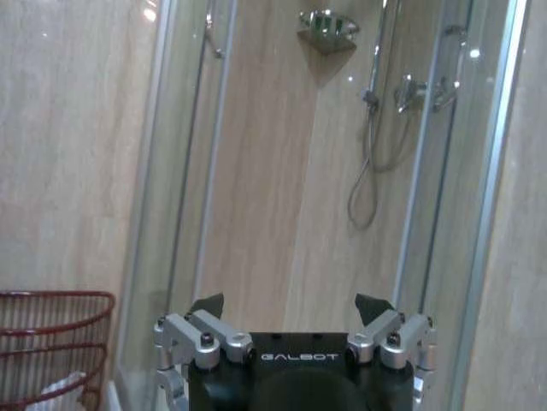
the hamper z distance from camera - 889 mm
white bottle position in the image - white bottle not visible
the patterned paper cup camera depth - patterned paper cup not visible
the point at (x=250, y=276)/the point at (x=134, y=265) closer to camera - the point at (x=134, y=265)
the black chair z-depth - not in frame
